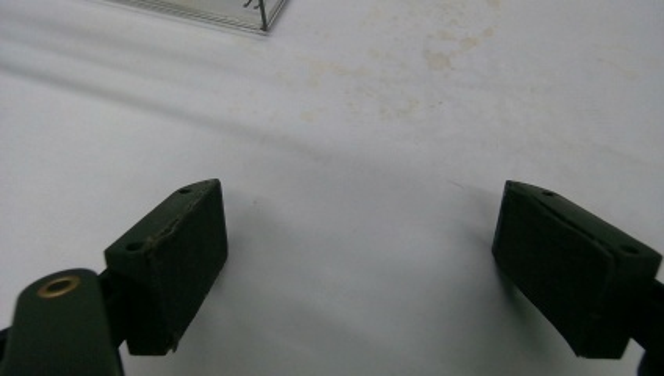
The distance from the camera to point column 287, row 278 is 4 inches.
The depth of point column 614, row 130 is 5 inches.
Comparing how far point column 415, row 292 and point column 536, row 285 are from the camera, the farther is point column 415, row 292.
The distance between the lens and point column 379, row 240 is 4 inches.
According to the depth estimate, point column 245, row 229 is 4 inches from the camera.
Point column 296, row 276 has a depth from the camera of 4 inches.
